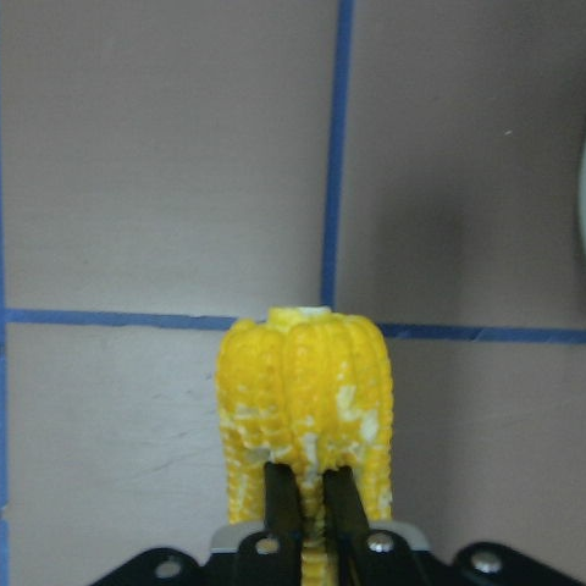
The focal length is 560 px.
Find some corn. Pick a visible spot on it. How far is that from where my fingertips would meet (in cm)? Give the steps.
Where the fingertips would meet: at (305, 497), depth ~ 16.0 cm
Corn: at (303, 377), depth ~ 15.1 cm
Forward = object depth - fingertip depth = 15.1 - 16.0 = -0.9 cm
Right of the fingertips ~ -0.1 cm
Down from the fingertips ~ -3.6 cm
Total distance = sqrt(forward**2 + right**2 + down**2) = sqrt((-0.9)**2 + (-0.1)**2 + (-3.6)**2) = 3.7 cm
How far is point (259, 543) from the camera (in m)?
0.119
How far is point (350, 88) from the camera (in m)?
0.369
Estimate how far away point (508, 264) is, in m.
0.373
